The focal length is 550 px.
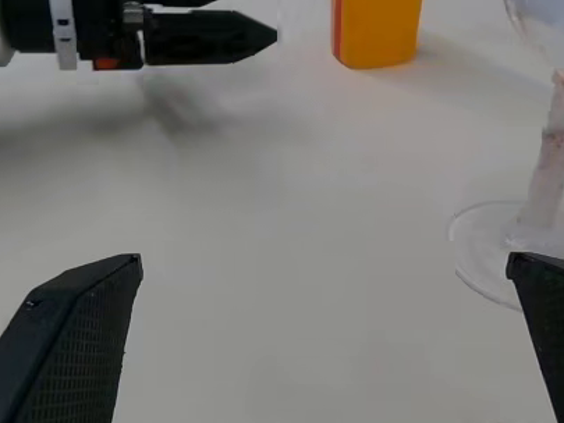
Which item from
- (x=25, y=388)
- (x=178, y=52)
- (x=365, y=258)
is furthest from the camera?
(x=178, y=52)

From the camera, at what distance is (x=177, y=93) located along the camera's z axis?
0.37 metres

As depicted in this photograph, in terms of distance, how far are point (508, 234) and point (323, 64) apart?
0.683ft

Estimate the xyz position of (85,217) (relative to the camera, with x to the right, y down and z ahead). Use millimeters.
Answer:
(-95, 3, 263)

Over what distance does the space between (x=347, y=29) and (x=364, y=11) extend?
16 millimetres

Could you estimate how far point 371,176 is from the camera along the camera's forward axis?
0.931 feet

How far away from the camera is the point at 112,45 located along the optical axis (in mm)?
304

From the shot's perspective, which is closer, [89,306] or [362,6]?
[89,306]

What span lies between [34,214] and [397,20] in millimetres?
269

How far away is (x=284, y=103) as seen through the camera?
1.153ft

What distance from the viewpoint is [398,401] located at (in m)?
0.18

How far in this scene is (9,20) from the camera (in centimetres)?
29.6

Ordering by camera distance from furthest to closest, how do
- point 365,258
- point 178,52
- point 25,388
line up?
point 178,52 > point 365,258 > point 25,388

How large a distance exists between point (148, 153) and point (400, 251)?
0.15m

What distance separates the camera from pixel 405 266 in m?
0.23

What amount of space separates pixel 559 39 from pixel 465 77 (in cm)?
20.9

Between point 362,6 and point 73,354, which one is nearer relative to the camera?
point 73,354

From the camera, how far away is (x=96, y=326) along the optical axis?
0.262 ft

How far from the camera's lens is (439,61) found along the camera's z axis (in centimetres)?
39.6

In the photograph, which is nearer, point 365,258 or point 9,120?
point 365,258

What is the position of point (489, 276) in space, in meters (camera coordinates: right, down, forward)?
(0.085, 0.027, 0.224)

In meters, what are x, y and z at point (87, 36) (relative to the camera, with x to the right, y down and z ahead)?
(-0.107, -0.096, 0.299)

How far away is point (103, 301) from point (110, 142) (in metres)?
0.25
